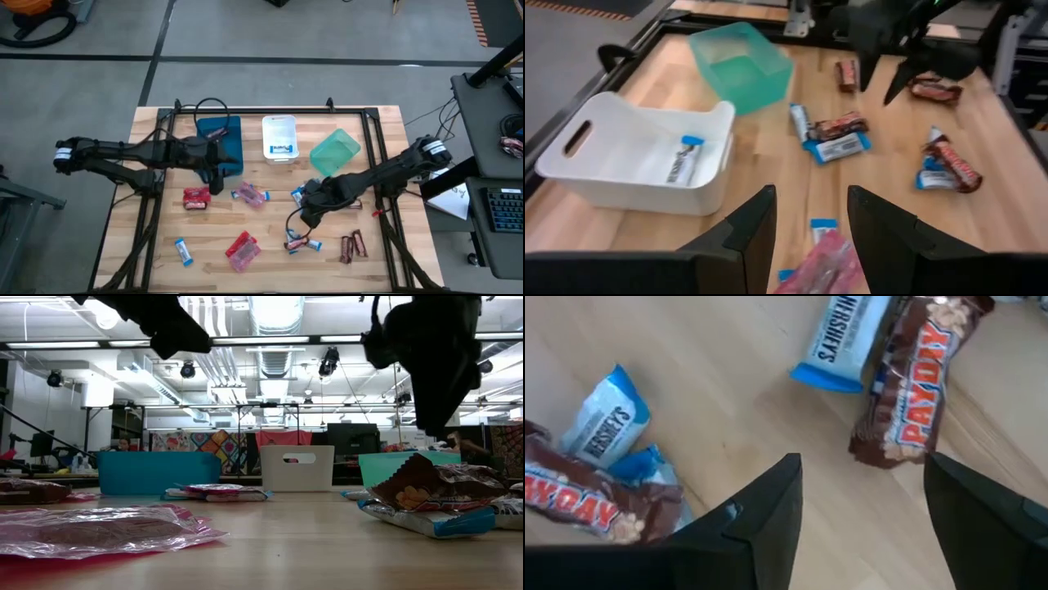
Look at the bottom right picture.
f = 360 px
In the hand cam, gripper up or down to aim squarely at the brown PayDay bar located at column 921, row 380? Up.
How far past the fingertips, in the pointing direction, is the brown PayDay bar located at column 921, row 380? Round it. Around 5 centimetres.
